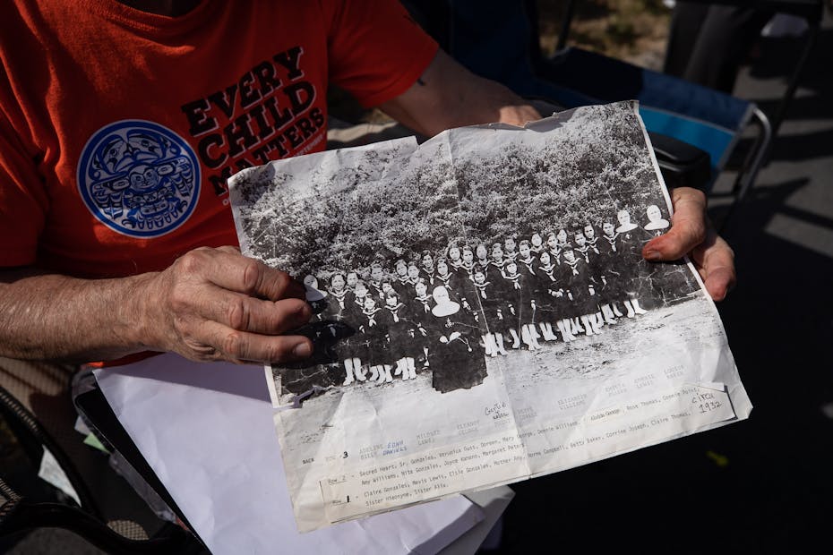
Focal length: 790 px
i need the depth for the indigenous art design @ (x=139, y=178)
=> Maybe 0.617 m.
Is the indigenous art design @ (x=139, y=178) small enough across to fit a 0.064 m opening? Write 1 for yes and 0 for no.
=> 0
